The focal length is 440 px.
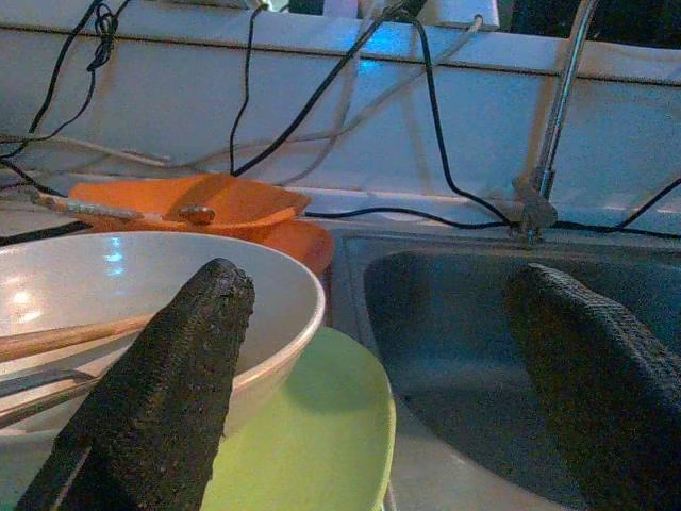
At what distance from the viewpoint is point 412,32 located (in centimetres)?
49.1

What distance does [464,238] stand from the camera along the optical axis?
534 millimetres

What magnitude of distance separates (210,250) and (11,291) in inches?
3.74

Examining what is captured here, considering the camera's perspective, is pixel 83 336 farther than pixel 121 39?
No

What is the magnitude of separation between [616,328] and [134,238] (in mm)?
245

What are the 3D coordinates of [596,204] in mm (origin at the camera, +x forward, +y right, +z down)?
(602, 355, -72)

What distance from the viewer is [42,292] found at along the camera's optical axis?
0.699 ft

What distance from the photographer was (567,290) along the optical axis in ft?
0.27

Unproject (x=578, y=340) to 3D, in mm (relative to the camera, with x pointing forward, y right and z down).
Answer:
(74, 41, 14)

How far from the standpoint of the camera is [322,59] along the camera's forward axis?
0.50 metres

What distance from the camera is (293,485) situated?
0.17 meters

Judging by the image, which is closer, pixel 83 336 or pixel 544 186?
pixel 83 336

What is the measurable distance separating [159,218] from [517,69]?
44.3 cm

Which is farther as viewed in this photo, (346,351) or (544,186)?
(544,186)

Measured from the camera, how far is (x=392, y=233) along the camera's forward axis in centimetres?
52.6

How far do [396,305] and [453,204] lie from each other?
0.17 m

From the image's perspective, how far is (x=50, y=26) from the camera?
1.554 feet

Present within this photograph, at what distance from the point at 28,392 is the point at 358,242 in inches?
13.87

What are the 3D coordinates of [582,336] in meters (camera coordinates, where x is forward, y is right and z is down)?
(0.073, 0.041, 0.014)

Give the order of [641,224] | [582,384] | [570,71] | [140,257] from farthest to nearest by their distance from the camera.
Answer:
1. [641,224]
2. [570,71]
3. [140,257]
4. [582,384]

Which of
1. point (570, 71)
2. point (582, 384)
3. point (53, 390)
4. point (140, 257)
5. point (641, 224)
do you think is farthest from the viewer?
point (641, 224)

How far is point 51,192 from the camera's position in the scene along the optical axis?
51.6 centimetres

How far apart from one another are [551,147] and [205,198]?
0.40 m
